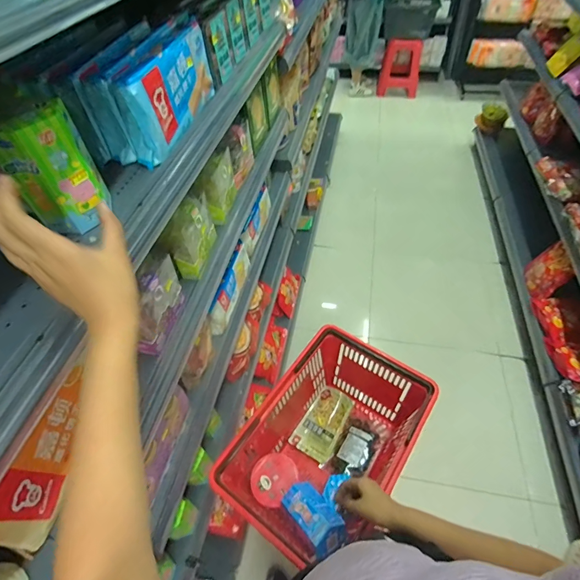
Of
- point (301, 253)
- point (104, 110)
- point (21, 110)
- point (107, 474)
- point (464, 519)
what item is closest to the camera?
point (107, 474)

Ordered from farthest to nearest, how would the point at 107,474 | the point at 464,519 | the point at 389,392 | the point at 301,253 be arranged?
the point at 301,253
the point at 464,519
the point at 389,392
the point at 107,474

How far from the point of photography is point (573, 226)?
132.7 centimetres

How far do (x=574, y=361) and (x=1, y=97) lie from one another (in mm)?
1667

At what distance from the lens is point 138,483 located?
12.61 inches

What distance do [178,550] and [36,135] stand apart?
34.99 inches

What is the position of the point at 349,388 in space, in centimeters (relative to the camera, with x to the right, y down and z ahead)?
(17.2, 28.4, 103.1)

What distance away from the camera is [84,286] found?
313 mm

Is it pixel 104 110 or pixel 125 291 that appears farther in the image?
pixel 104 110

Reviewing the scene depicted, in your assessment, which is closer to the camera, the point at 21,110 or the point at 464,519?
the point at 21,110

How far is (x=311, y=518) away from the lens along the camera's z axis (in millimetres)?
718

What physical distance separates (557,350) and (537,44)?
1.544 meters

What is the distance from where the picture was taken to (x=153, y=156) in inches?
20.54

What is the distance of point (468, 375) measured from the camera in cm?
152.0

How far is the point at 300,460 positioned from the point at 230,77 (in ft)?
3.016

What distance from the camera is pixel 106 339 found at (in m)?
0.321

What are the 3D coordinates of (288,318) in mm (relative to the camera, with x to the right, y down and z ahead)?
(-6, 122, 1538)

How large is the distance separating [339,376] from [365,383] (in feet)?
0.275

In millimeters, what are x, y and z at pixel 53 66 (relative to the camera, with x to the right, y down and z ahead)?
(-320, -302, 483)

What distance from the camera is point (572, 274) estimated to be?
1368 mm

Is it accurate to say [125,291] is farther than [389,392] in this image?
No

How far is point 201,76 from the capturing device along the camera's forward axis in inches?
24.31

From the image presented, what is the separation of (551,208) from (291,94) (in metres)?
1.152
